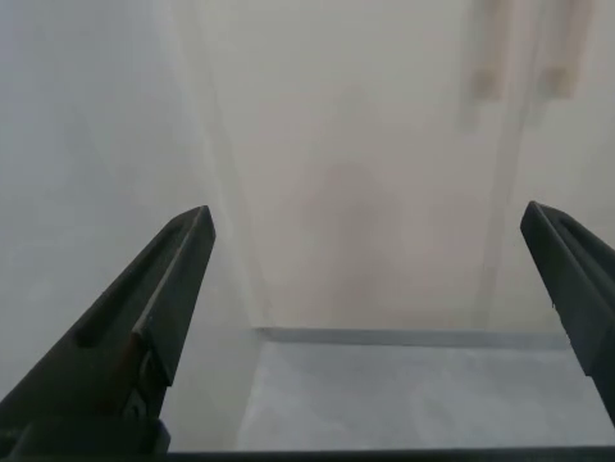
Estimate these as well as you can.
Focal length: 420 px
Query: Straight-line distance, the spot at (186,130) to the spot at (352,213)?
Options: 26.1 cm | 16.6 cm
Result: 26.1 cm
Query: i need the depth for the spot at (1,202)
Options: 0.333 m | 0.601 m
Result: 0.333 m
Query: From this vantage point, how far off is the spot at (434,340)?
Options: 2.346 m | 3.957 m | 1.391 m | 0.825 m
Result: 0.825 m
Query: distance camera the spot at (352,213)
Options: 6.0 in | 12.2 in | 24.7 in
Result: 24.7 in
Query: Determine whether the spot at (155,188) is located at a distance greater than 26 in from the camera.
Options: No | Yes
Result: No
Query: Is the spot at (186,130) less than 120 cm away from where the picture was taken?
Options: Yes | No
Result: Yes
